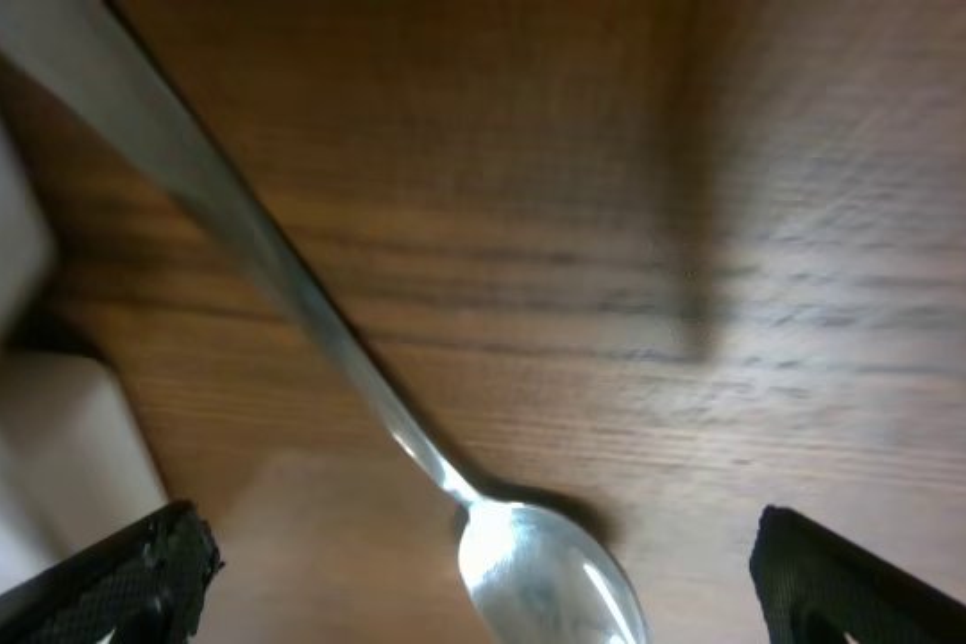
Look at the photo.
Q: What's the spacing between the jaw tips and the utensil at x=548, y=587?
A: 6.6 cm
